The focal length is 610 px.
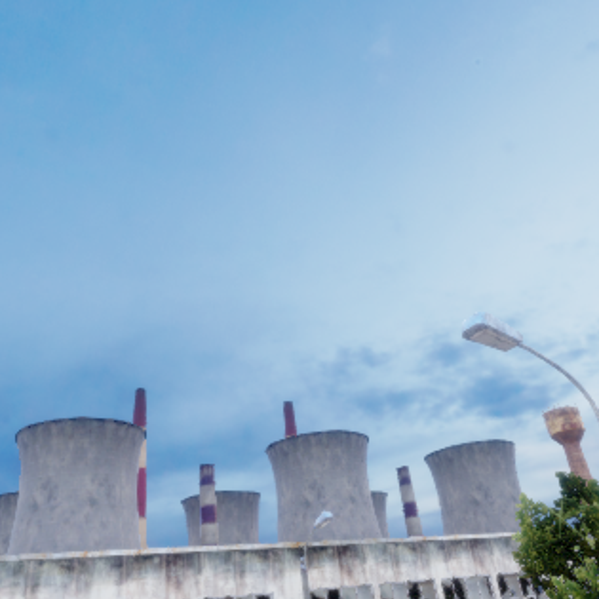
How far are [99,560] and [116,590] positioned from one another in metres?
1.43

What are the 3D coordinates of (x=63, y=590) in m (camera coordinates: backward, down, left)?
(-24.42, 11.83, 9.57)

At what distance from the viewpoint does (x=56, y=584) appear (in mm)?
24372

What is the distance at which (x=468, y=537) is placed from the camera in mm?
35074

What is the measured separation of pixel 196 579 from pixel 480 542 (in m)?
17.4

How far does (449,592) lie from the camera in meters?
60.6

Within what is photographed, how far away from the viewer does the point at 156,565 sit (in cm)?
2658

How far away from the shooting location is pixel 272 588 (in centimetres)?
2864

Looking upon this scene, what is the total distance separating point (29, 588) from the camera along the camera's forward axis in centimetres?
2387

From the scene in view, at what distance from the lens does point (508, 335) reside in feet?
30.3

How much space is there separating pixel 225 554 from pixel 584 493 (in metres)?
17.9

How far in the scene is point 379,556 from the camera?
106 ft

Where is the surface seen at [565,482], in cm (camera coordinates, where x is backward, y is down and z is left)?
(-1612, 480, -688)

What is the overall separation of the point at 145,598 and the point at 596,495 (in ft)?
61.9

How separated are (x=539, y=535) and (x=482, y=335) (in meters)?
9.56

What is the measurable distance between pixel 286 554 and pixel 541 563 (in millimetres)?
16477

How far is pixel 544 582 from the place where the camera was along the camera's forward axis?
16.3 meters

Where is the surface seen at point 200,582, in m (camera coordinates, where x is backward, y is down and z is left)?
(-27.17, 12.73, 4.47)
